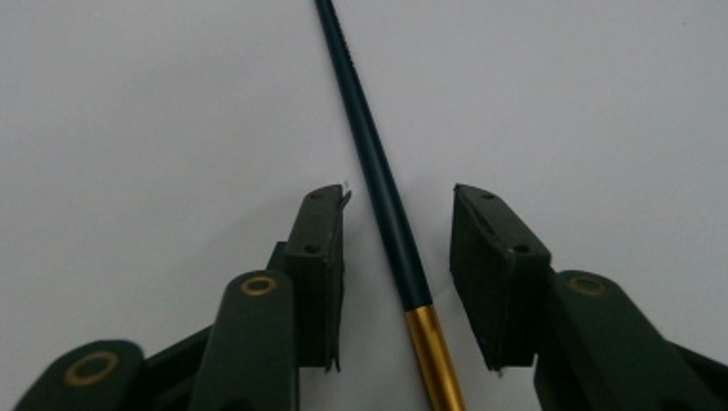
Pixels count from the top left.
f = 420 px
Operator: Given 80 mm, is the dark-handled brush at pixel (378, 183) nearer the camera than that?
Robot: No
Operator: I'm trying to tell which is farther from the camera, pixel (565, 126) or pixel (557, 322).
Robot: Pixel (565, 126)
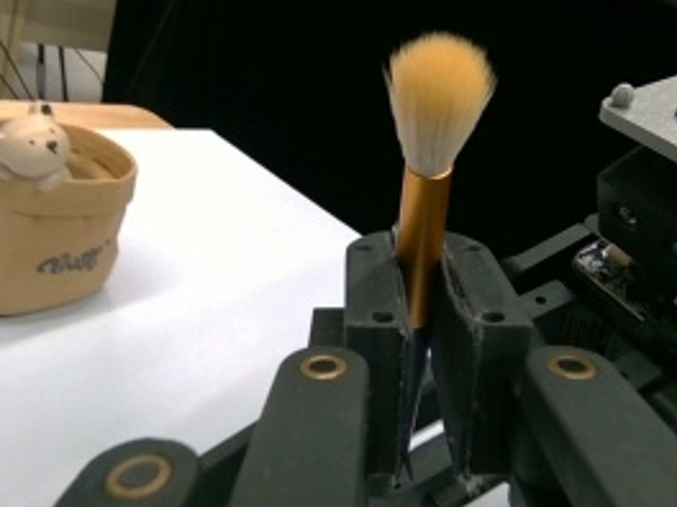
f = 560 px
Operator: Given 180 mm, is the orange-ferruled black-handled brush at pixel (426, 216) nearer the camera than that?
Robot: Yes
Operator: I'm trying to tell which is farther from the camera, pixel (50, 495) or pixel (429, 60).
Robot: Pixel (50, 495)
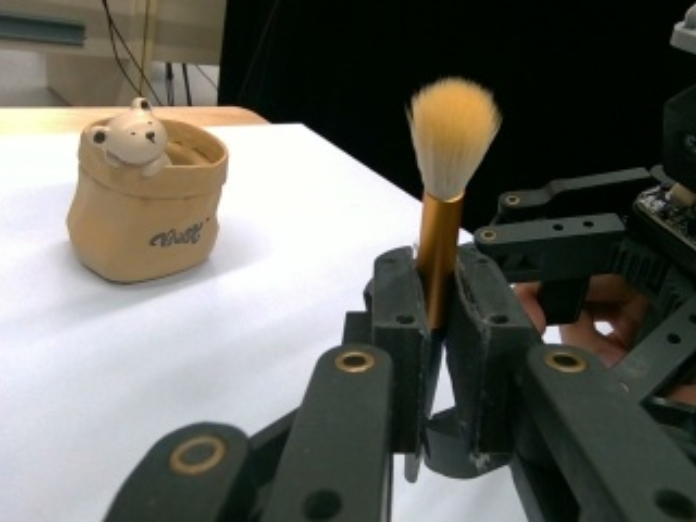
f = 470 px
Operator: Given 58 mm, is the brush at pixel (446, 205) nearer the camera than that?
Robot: No
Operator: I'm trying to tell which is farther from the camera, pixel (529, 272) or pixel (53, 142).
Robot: Pixel (53, 142)
